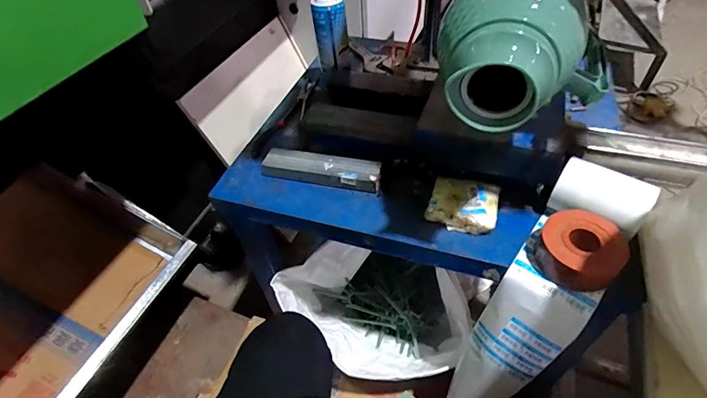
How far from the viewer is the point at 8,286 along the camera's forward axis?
3.057 feet

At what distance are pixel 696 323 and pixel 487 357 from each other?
28.5cm

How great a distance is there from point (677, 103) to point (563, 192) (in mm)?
1744

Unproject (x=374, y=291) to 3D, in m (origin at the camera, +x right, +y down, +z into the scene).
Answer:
(0.052, 0.235, 1.005)

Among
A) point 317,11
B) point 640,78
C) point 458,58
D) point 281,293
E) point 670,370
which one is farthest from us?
point 640,78

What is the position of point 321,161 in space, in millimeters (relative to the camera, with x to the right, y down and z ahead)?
(-53, -64, 667)

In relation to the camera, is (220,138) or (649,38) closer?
(220,138)

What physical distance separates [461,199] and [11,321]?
1.065 meters

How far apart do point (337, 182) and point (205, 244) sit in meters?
0.847

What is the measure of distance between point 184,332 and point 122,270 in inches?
9.03

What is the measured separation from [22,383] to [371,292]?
77.5 cm

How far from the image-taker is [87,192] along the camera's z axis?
912 millimetres

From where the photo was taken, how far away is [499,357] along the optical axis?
1.946ft

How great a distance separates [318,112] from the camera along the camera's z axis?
0.647 m

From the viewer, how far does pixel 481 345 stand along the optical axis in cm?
60.8

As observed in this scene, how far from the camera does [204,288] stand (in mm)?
1353

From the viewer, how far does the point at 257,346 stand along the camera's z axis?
546mm

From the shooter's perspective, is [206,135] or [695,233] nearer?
[695,233]

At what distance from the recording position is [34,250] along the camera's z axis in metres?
0.932

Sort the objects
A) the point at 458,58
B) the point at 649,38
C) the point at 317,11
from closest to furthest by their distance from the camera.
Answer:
the point at 458,58 < the point at 317,11 < the point at 649,38

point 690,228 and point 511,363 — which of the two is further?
point 511,363

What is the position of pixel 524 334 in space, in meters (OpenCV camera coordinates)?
(0.238, 0.189, 0.550)

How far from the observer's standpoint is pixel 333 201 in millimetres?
643
